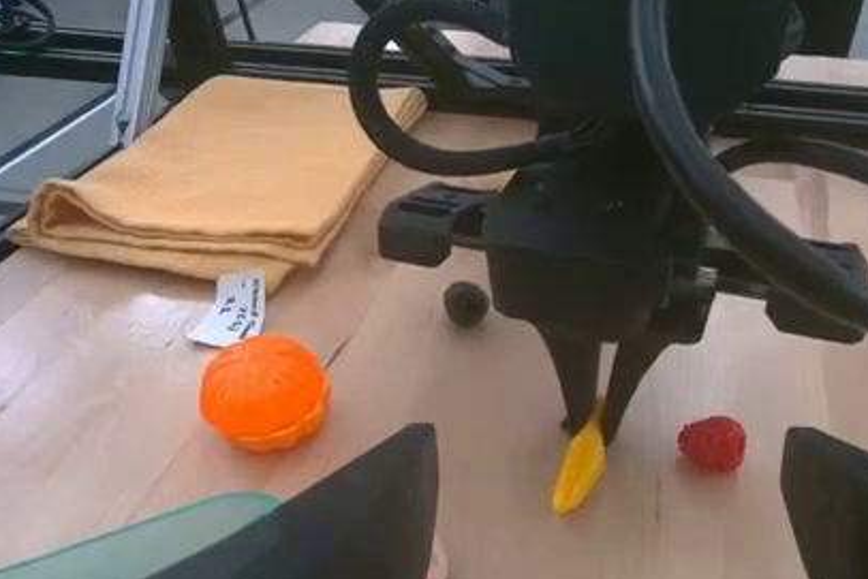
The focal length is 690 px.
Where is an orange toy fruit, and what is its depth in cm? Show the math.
Pixel: (266, 383)
Opposite edges: (202, 393), (328, 393)
Size in the image = 328 - 202 = 126 px
Actual size: about 5.1 cm
Distance = focal length * actual size / size in the image = 690 * 5.1 / 126 = 27.9 cm
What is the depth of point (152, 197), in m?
0.411
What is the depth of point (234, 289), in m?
0.370
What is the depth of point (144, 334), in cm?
35.4
